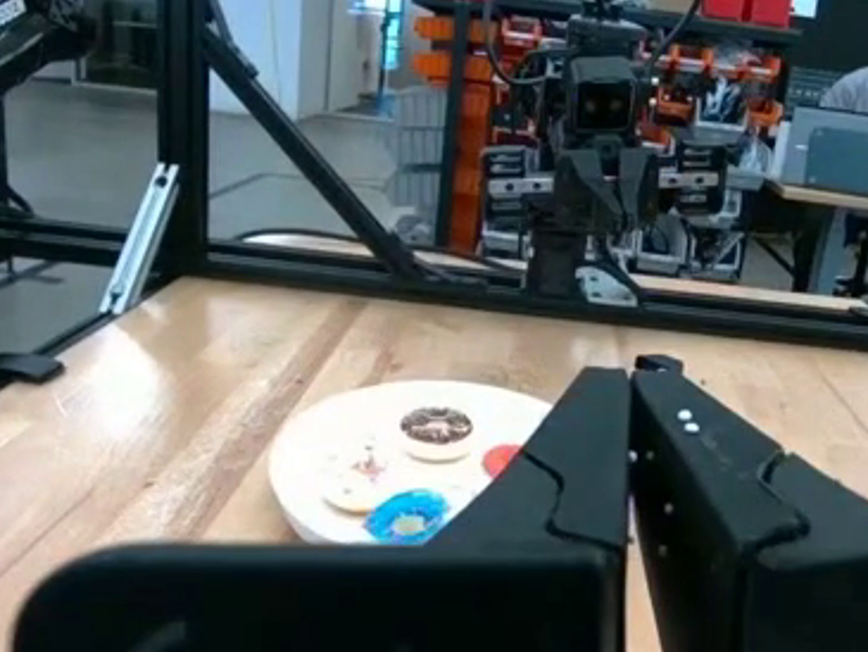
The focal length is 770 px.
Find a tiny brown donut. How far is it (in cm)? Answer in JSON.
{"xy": [438, 427], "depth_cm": 47.7}
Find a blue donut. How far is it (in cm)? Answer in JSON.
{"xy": [407, 519], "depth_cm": 37.8}
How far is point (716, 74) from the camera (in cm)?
212.3
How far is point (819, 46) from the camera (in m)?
3.915
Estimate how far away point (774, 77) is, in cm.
216.0
